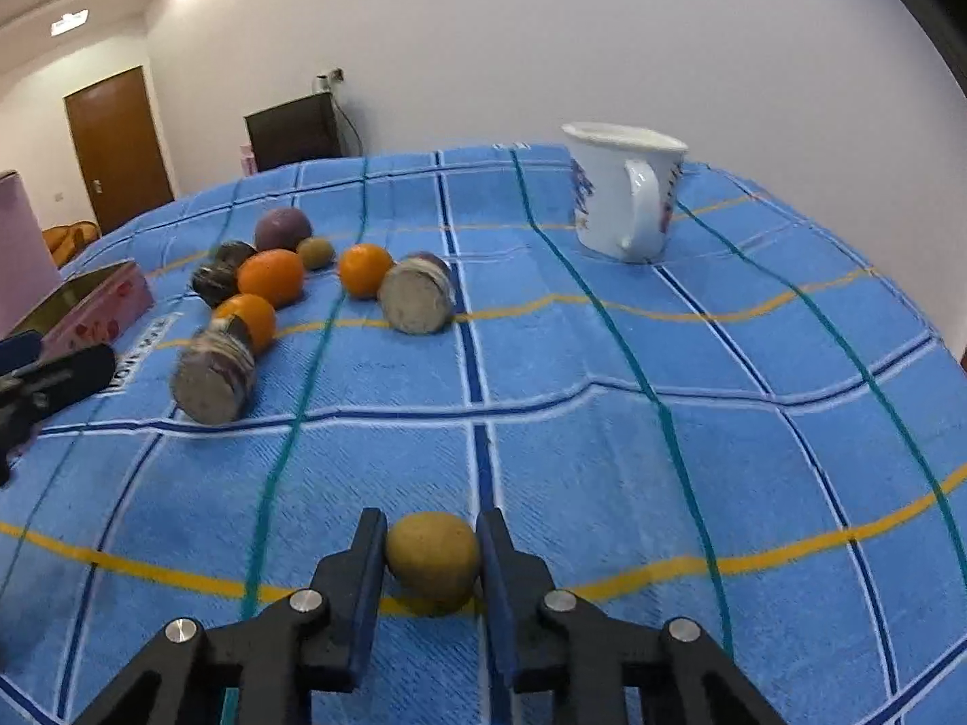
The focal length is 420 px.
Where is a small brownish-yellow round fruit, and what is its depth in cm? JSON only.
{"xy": [432, 551], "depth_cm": 10.4}
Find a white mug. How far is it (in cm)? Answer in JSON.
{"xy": [625, 167], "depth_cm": 22.4}
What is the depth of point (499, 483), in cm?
14.3
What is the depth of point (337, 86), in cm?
141.6
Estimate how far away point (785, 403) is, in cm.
15.1
